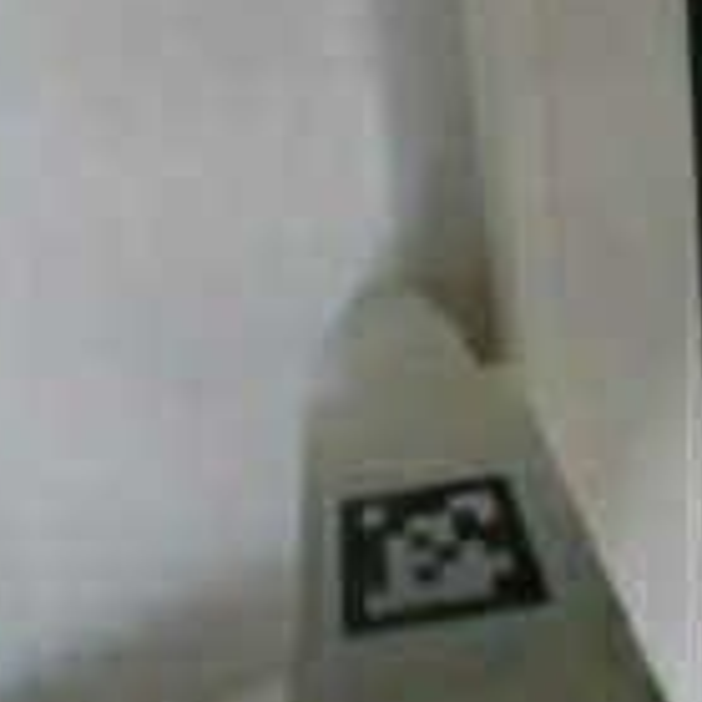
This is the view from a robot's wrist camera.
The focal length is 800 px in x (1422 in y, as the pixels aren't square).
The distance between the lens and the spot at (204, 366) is 138 millimetres.
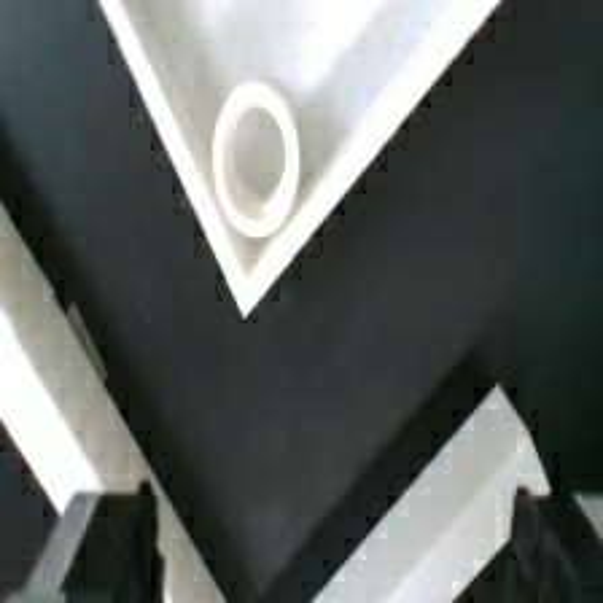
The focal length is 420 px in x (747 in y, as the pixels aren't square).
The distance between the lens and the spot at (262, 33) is 186 millimetres.
